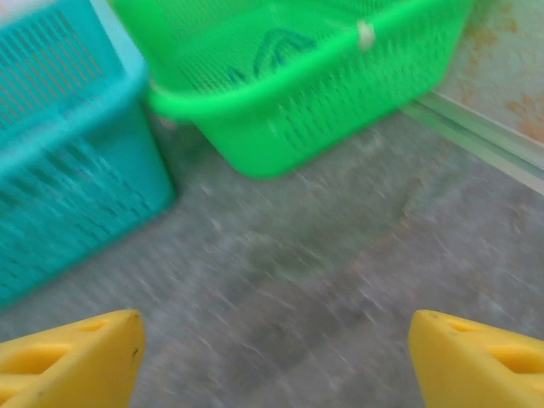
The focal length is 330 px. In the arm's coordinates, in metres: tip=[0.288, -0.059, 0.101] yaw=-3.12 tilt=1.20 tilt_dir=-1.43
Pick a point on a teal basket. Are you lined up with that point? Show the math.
Teal basket: pixel (83, 176)
Spot straight below the gripper: (328, 394)
Error right in the image ≈ -0.114 m
Error up in the image ≈ 0.097 m
Image right, in the arm's axes = (cos(yaw), sin(yaw)) = (cos(-3.12), sin(-3.12)) = (-1.000, -0.022)
Image up, in the arm's axes = (-sin(yaw), cos(yaw)) = (0.022, -1.000)
Move = error right × image right + error up × image up = -0.114 × (-1.000, -0.022) + 0.097 × (0.022, -1.000) = (0.116, -0.094) m
Goal = tip + move = (0.288, -0.059) + (0.116, -0.094) = (0.404, -0.153) m
Distance to move = √(0.116² + (-0.094)²) = 0.149 m
Lined up (within 0.02 m)? 0.149 ≥ 0.02, so no
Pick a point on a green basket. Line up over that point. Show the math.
Green basket: pixel (276, 78)
Spot straight below the gripper: (328, 394)
Error right in the image ≈ 0.004 m
Error up in the image ≈ 0.118 m
Image right, in the arm's axes = (cos(yaw), sin(yaw)) = (cos(-3.12), sin(-3.12)) = (-1.000, -0.022)
Image up, in the arm's axes = (-sin(yaw), cos(yaw)) = (0.022, -1.000)
Move = error right × image right + error up × image up = 0.004 × (-1.000, -0.022) + 0.118 × (0.022, -1.000) = (-0.001, -0.118) m
Goal = tip + move = (0.288, -0.059) + (-0.001, -0.118) = (0.287, -0.177) m
Distance to move = √((-0.001)² + (-0.118)²) = 0.118 m
Already lined up (within 0.02 m)? 0.118 ≥ 0.02, so no
